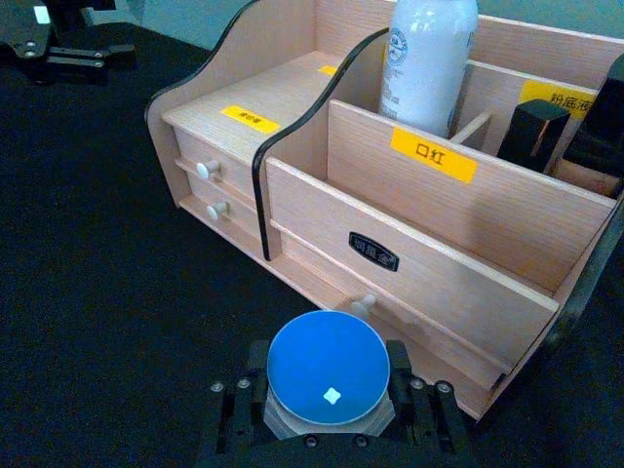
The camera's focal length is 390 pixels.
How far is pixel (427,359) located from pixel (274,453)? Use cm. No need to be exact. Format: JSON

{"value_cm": 14}

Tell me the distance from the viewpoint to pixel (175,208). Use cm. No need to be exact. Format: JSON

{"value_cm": 33}

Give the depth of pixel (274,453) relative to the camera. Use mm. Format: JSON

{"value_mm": 100}

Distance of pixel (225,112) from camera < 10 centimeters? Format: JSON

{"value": false}

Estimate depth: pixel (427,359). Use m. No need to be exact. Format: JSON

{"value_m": 0.22}

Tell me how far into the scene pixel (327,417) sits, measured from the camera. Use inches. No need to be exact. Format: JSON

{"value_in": 5}

